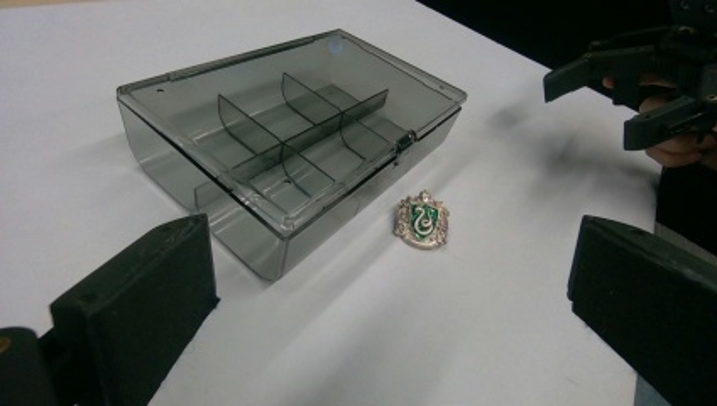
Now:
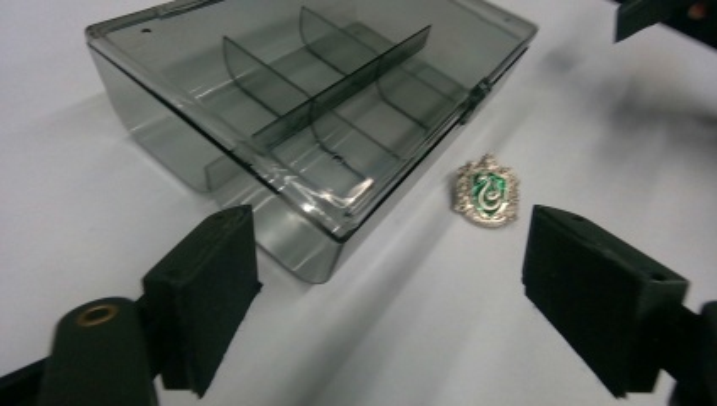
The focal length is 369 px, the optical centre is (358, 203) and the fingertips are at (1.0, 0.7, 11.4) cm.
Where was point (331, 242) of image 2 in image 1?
[279, 242]
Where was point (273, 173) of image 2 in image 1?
[248, 197]
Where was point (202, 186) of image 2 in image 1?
[191, 205]
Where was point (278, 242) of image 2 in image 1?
[248, 250]
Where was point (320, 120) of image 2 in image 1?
[289, 160]
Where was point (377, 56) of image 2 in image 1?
[340, 112]
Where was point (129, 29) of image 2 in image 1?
[147, 89]
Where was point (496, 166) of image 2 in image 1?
[430, 200]
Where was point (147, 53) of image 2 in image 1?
[160, 106]
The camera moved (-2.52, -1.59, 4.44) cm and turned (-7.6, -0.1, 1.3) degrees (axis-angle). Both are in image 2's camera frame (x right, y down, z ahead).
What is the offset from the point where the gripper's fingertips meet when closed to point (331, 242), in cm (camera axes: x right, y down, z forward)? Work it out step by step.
In image 1: (279, 242)
Lens distortion: small
With the camera's turn undone = (279, 242) rotated by (7.6, 0.1, -1.3) degrees = (280, 195)
Parallax in x = 280 - 331 = -51 px
Pixels from centre = 280 - 358 = -78 px
Depth = (focal length · move right - pixels from centre · move ahead) / parallax = (369 · (-2.52) - (-78) · 4.44) / (-51) = (-929.88 - (-346.32)) / (-51) = -583.56 / (-51) = 11.4 cm
Right of the camera = (x - centre x) · depth / focal length = (331 - 358) · 11.4 / 369 = -0.8 cm
Down from the camera = (y - centre y) · depth / focal length = (242 - 203) · 11.4 / 369 = 1.2 cm
Offset = (right, down, depth) - fingertips = (-0.8, 1.2, 11.4) - (1.0, 0.7, 11.4) = (-1.8, 0.5, 0.0) cm
Between the fingers? yes
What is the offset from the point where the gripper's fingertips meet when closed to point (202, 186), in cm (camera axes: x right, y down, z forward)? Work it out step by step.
In image 1: (191, 205)
Lens distortion: small
With the camera's turn undone = (191, 205) rotated by (7.6, 0.1, -1.3) degrees = (190, 160)
Parallax in y = 160 - 186 = -26 px
Pixels from centre = 160 - 203 = -43 px
Depth = (focal length · move down - pixels from centre · move ahead) / parallax = (369 · (-1.59) - (-43) · 4.44) / (-26) = (-586.71 - (-190.92)) / (-26) = -395.79 / (-26) = 15.2 cm
Right of the camera = (x - centre x) · depth / focal length = (202 - 358) · 15.2 / 369 = -6.4 cm
Down from the camera = (y - centre y) · depth / focal length = (186 - 203) · 15.2 / 369 = -0.7 cm
Offset = (right, down, depth) - fingertips = (-6.4, -0.7, 15.2) - (1.0, 0.7, 11.4) = (-7.4, -1.4, 3.8) cm
Between the fingers? no
